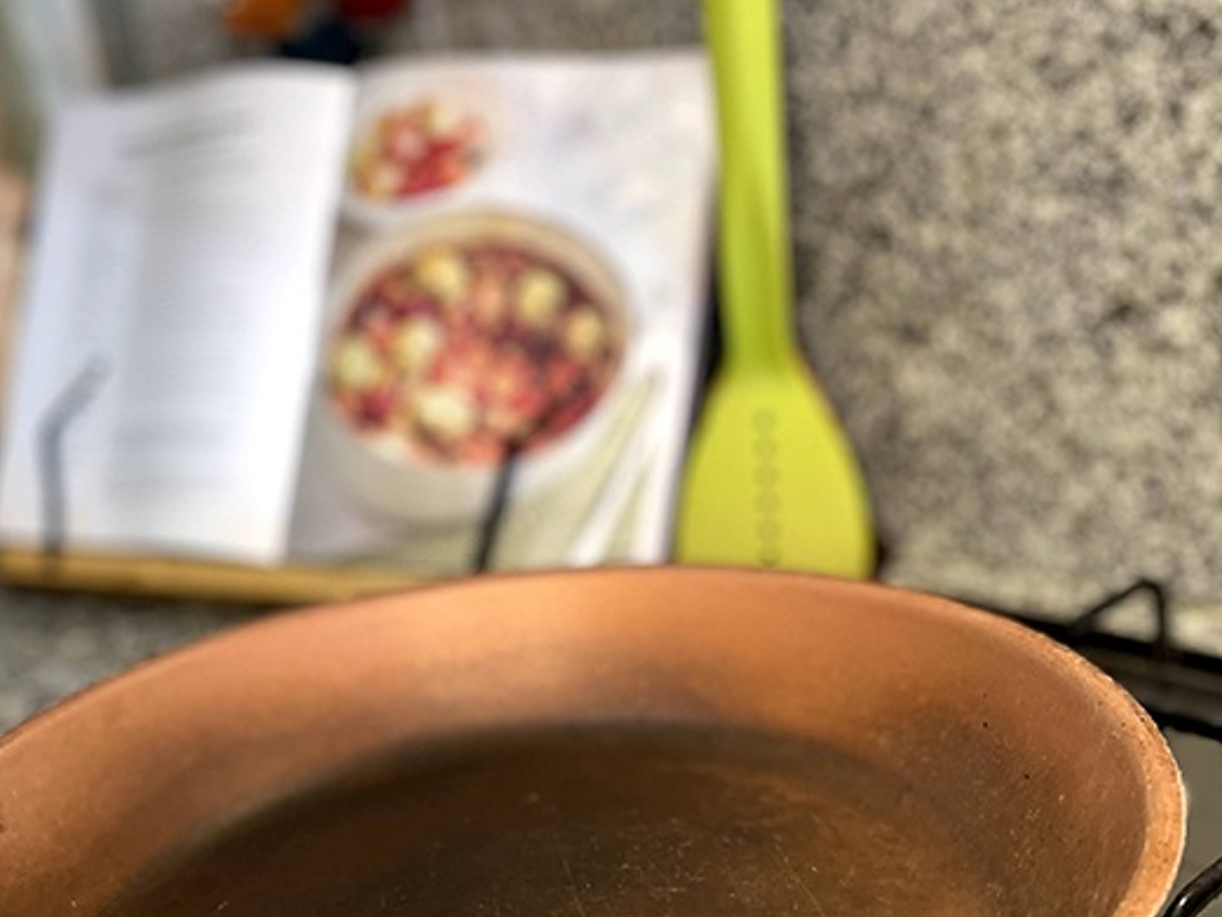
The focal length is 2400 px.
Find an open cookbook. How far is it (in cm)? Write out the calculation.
Position in the image: (362, 320)
Edge pixels: (10, 390), (707, 249)
Apparent size = sqrt((707 - 10)^2 + (390 - 249)^2) = 711 px
True size: about 32.4 cm
Depth = focal length * true size / apparent size = 2400 * 32.4 / 711 = 109.4 cm
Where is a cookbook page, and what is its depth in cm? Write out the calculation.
Position in the image: (512, 313)
Edge pixels: (437, 571), (587, 55)
Apparent size = sqrt((587 - 437)^2 + (571 - 55)^2) = 537 px
True size: about 23.5 cm
Depth = focal length * true size / apparent size = 2400 * 23.5 / 537 = 105.0 cm
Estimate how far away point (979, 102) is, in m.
0.930
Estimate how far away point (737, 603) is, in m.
0.835
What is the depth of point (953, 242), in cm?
96.1
